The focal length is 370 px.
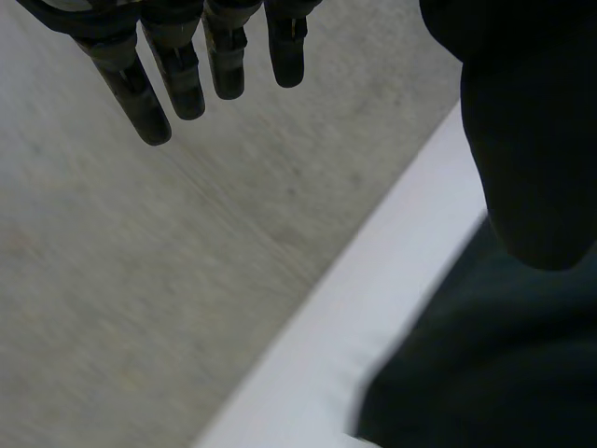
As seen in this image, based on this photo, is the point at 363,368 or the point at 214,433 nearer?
the point at 363,368

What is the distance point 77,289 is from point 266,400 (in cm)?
32.6

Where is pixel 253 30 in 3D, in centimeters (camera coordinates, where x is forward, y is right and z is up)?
(68.2, -8.6, 36.9)

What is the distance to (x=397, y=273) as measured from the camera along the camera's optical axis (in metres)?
0.461

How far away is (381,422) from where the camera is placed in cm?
30.5

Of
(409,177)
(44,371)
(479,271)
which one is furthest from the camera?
(409,177)

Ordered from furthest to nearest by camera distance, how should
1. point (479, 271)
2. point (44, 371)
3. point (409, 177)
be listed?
point (409, 177) → point (44, 371) → point (479, 271)

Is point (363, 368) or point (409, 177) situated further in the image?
point (409, 177)

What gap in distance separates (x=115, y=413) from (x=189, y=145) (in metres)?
0.437

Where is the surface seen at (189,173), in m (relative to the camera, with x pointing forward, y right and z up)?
(0.619, -0.185, 0.092)

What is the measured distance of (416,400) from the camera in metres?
0.292

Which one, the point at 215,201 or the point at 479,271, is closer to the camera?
the point at 479,271

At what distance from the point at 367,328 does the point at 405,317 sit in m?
0.059

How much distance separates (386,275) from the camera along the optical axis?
48.3cm

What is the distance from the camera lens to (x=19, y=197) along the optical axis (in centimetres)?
53.3

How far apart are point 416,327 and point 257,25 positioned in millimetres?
613

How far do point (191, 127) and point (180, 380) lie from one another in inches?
16.49

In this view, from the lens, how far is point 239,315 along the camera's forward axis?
623mm

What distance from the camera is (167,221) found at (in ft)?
1.968

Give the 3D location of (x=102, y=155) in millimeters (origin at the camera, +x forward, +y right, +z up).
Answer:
(576, -312, 114)

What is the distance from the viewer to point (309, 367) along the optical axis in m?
0.468

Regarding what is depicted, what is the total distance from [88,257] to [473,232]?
1.763 feet

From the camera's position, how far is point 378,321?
0.417 metres
